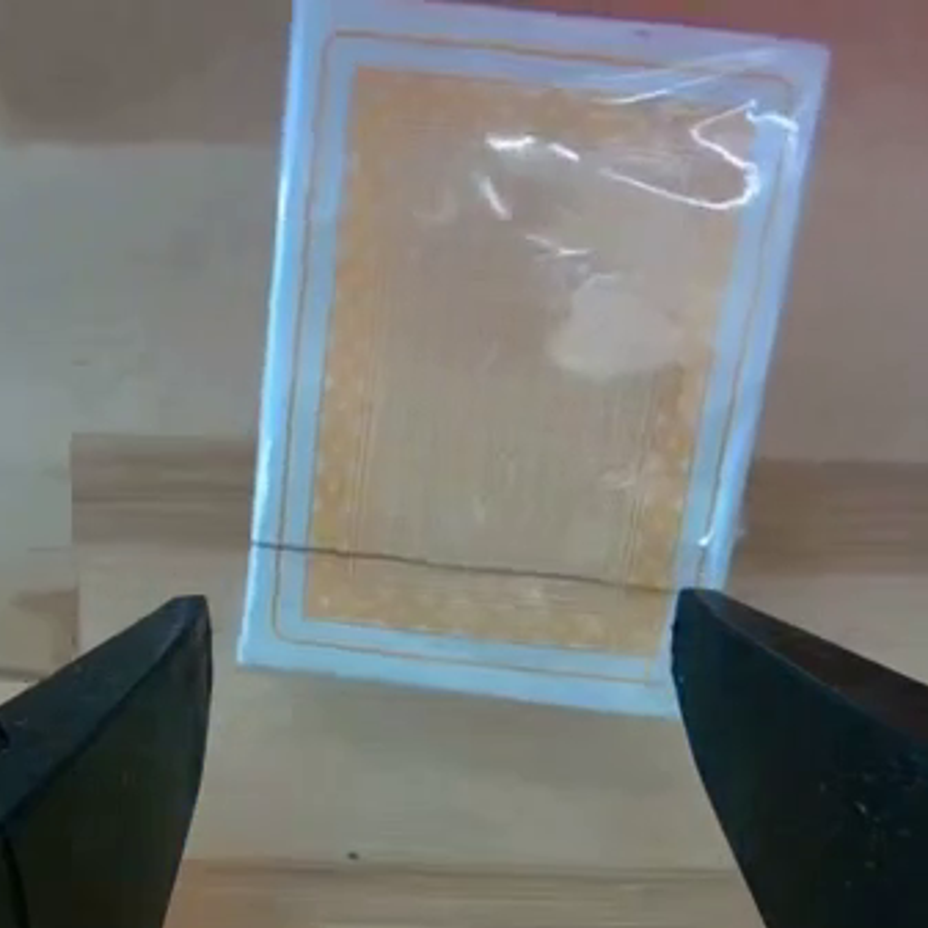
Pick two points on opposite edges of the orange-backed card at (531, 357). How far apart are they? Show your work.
Actual size ≈ 6.7 cm
Edge pixels: (268, 329), (763, 383)
Size in the image = √((763 − 268)² + (383 − 329)²) = 498 px
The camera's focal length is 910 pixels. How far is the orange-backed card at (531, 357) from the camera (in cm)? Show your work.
Distance from the camera = focal length × actual size ÷ size in the image = 910 × 6.7 ÷ 498 = 12.2 cm
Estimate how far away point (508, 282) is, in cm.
12.0
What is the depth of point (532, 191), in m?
0.117
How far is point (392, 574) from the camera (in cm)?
12.9
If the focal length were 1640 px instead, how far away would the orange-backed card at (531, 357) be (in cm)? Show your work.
Distance from the camera = focal length × actual size ÷ size in the image = 1640 × 6.7 ÷ 498 = 22.1 cm
